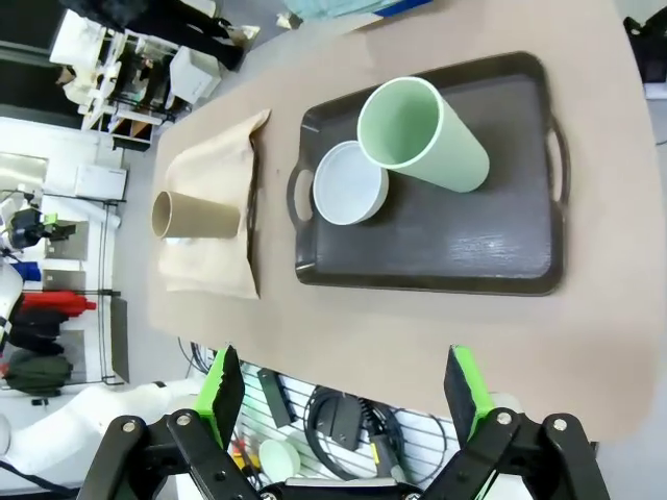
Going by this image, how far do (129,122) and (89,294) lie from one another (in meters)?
1.85

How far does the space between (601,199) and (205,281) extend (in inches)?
29.18

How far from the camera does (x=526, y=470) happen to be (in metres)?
0.09

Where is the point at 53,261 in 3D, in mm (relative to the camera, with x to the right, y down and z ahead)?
(-2930, 35, 3128)

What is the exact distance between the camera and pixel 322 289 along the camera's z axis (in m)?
0.58

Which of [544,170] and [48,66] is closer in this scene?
[544,170]

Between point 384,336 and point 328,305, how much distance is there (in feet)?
0.35

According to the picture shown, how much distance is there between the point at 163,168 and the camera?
1.02 m

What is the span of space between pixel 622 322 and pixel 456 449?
0.37 metres

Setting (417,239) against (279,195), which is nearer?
(417,239)

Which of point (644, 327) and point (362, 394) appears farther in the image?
point (362, 394)

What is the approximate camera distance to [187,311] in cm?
86.7

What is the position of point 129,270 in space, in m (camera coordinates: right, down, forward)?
(-2.072, 0.117, 3.381)

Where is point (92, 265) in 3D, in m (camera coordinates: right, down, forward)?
(-2.651, 0.070, 3.492)

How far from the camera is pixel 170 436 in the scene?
9.1 centimetres

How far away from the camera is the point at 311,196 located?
1.967 ft

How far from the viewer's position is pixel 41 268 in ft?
9.91

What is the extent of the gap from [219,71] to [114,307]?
2.77 m

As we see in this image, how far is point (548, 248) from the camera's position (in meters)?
0.37

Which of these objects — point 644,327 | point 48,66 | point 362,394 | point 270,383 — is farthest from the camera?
point 48,66

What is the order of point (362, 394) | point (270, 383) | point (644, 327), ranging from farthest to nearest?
point (270, 383)
point (362, 394)
point (644, 327)

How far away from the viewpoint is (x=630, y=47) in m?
0.30

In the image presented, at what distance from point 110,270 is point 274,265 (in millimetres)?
3864
